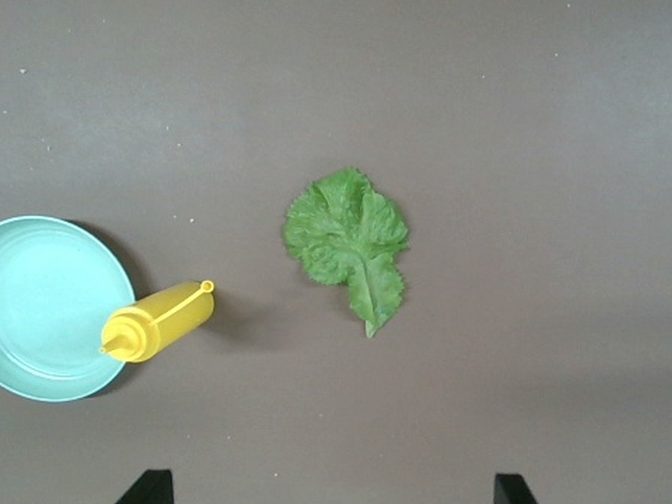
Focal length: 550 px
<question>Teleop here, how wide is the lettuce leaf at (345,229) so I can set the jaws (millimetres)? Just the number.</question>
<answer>142</answer>
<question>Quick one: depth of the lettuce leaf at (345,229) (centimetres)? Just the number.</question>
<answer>54.9</answer>
